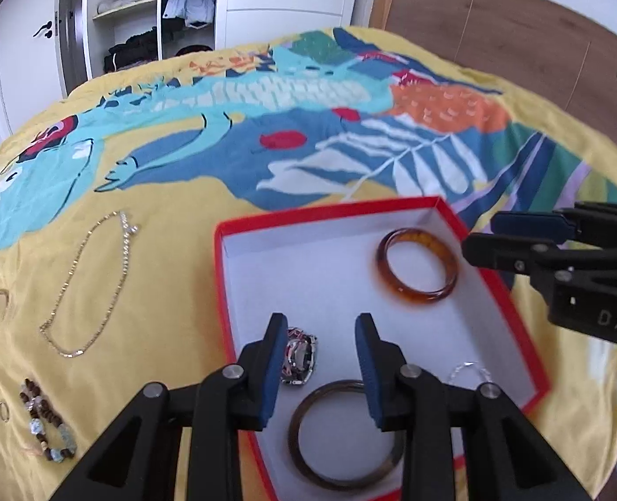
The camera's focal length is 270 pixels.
> How far is the red-rimmed box at (220, 288) located from the silvery metal watch at (299, 356) (mm)?
66 millimeters
> Is the spot at pixel (251, 215) at less than 100 millimeters from the camera? True or false?
False
> Distance from camera: which is greater, the spot at pixel (485, 314) or the spot at pixel (279, 57)?
The spot at pixel (279, 57)
> How far into the scene is the spot at pixel (228, 126), counting from the camera (mm)?
354 millimeters
> How far would I have to move to get from the spot at pixel (251, 215) to the spot at pixel (108, 320) in a straight line (mm)?
146 millimeters
> Depth to the spot at pixel (117, 340), please. In mm, please.
158 millimeters
> What depth would a depth sensor at the camera report for the red-rimmed box at (220, 288) (mm)?
161 millimeters
